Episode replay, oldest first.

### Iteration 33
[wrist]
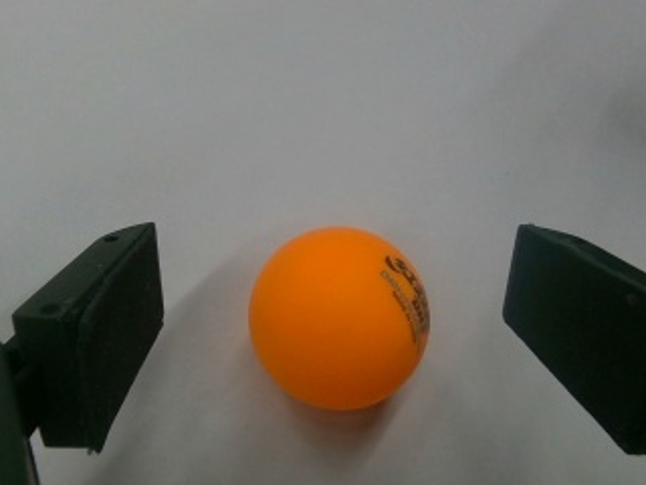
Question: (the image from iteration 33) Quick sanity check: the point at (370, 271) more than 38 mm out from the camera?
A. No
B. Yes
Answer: B


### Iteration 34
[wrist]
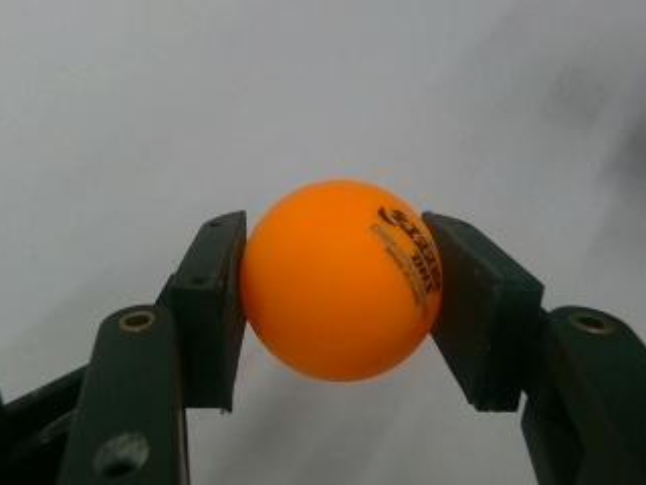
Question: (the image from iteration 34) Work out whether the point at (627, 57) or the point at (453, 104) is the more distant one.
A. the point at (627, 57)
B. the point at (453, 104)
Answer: A

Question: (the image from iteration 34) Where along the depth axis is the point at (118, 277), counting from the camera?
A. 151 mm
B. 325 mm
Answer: A

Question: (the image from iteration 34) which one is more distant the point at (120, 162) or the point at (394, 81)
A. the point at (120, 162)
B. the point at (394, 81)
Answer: B

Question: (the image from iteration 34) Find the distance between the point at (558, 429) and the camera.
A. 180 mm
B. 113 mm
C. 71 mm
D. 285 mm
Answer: C

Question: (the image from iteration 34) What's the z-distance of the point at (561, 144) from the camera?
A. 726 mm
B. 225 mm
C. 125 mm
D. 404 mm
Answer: B

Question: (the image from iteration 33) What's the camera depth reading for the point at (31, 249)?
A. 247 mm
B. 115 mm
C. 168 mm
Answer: B

